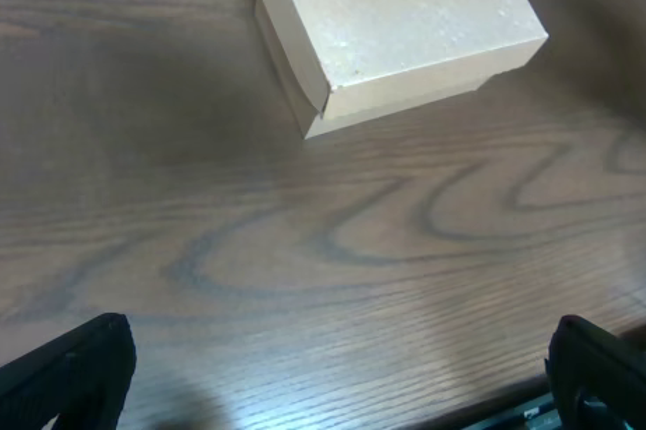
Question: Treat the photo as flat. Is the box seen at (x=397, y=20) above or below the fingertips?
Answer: above

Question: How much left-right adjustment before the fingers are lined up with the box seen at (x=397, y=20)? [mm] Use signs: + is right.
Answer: +44

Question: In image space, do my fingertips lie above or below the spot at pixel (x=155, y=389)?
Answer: above

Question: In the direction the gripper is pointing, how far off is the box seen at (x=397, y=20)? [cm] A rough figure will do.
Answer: 28

